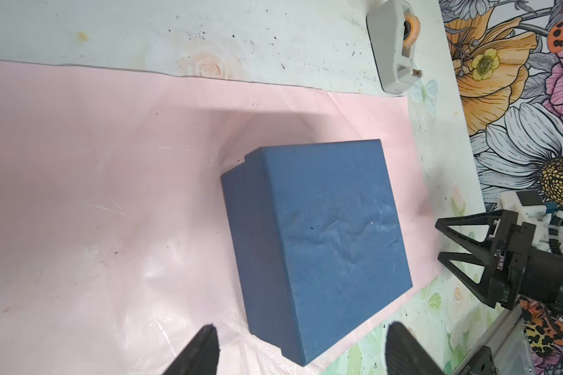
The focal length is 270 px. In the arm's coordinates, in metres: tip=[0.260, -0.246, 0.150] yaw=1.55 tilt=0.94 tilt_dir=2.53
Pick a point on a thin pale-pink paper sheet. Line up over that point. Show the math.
Thin pale-pink paper sheet: pixel (79, 259)
Going straight down, the gripper lands at: (186, 303)
Error right in the picture ≈ -0.066 m
Error up in the picture ≈ 0.029 m
Picture right, in the arm's axes = (cos(yaw), sin(yaw)) = (cos(1.55), sin(1.55)) = (0.021, 1.000)
Picture up, in the arm's axes = (-sin(yaw), cos(yaw)) = (-1.000, 0.021)
Move = error right · picture right + error up · picture up = -0.066 · (0.021, 1.000) + 0.029 · (-1.000, 0.021) = (-0.030, -0.065) m
New position = tip + move = (0.260, -0.246) + (-0.030, -0.065) = (0.230, -0.311) m
Length of the move = √((-0.030)² + (-0.065)²) = 0.072 m
Lined up before the move (within 0.02 m)? 0.072 ≥ 0.02, so no
